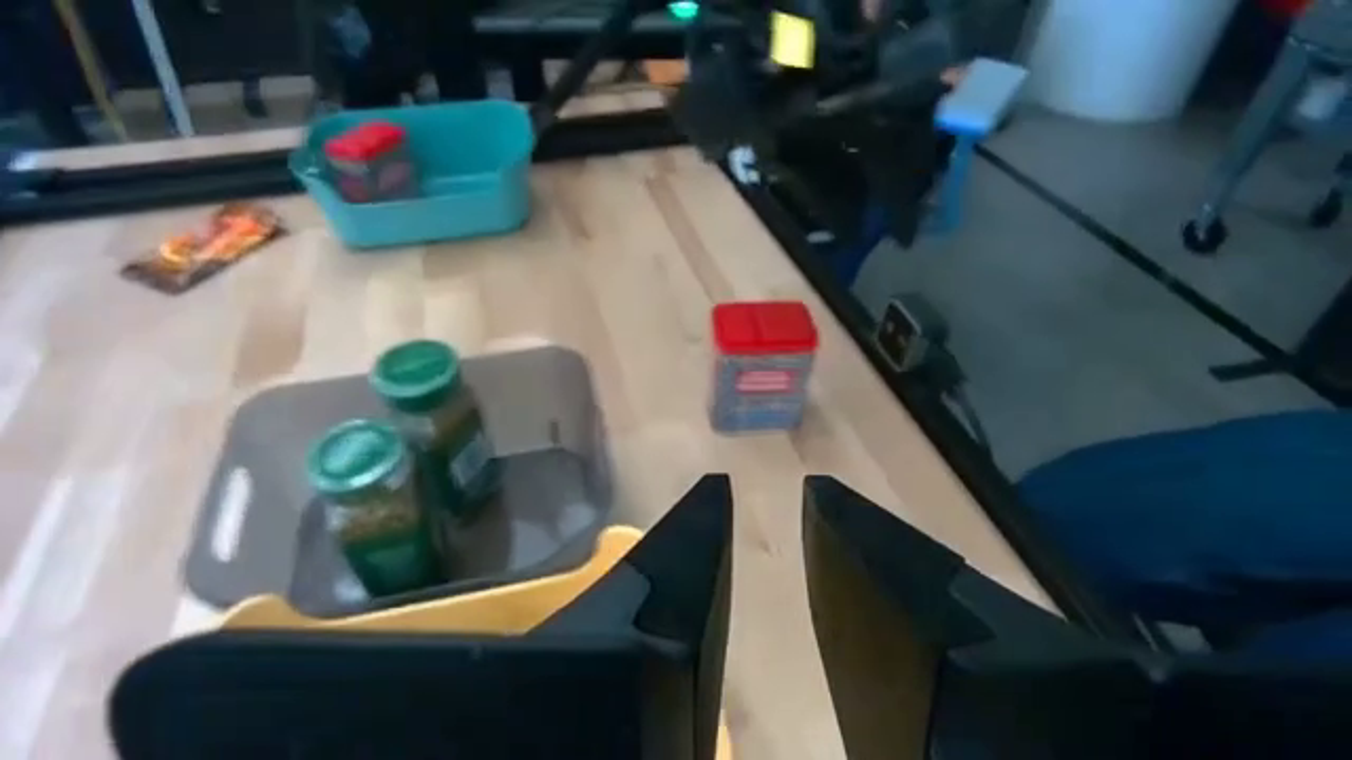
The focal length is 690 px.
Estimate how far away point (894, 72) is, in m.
0.292
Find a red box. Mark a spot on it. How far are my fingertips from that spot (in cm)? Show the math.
Where the fingertips would meet: at (745, 506), depth ≈ 11.0 cm
Red box: at (759, 364), depth ≈ 43.7 cm
Ahead = object depth − fingertip depth = 43.7 − 11.0 = 32.7 cm
Right of the fingertips ≈ 3.9 cm
Down from the fingertips ≈ -3.4 cm
Total distance = √(ahead² + right² + down²) = √(32.7² + 3.9² + (-3.4)²) = 33.1 cm
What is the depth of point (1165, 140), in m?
2.822
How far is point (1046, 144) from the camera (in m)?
2.775
